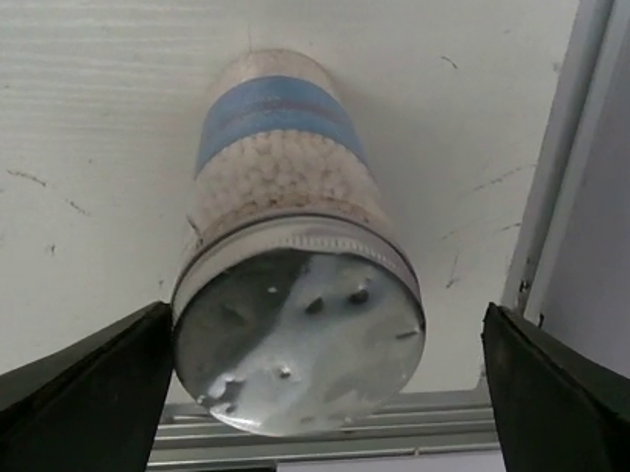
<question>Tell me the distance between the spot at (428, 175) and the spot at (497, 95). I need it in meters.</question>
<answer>0.047 metres.</answer>
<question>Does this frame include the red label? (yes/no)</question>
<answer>No.</answer>
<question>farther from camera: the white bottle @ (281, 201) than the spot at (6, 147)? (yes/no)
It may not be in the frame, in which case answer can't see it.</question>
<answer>No.</answer>
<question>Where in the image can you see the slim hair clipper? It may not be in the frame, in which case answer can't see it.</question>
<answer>can't see it</answer>
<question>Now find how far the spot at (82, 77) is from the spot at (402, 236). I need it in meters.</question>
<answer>0.159 metres.</answer>
